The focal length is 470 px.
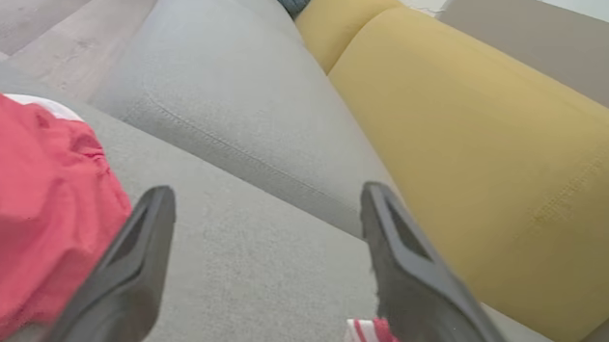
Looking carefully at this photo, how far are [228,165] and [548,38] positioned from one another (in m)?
1.14

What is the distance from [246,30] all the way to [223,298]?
1.00m

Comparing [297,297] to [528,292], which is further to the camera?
[528,292]

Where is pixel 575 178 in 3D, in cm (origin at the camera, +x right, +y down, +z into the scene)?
(40.1, 1.1, 72.8)

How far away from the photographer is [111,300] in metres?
0.07

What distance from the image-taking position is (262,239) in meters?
0.40

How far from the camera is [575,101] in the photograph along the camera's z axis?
32.65 inches

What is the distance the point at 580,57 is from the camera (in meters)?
1.24

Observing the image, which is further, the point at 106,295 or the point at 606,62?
the point at 606,62

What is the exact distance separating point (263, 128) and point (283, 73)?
13.80 inches

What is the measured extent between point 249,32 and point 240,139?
0.62 m

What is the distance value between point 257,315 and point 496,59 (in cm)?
92.1

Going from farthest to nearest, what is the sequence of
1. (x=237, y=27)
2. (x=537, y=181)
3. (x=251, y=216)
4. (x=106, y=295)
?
(x=237, y=27) → (x=537, y=181) → (x=251, y=216) → (x=106, y=295)

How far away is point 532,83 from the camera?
2.973ft

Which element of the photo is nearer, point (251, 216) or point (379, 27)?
point (251, 216)

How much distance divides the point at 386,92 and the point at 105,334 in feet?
4.17

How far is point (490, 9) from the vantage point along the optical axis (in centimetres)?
168.0

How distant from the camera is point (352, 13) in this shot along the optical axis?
1822 mm

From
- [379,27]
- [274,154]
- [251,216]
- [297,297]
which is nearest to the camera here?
[297,297]

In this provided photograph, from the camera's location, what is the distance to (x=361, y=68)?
1.51m

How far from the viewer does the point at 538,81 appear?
0.92m

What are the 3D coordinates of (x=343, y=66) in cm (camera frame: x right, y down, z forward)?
(13.2, -36.4, 165.0)

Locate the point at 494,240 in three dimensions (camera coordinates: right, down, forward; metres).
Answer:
(0.302, 0.111, 0.779)
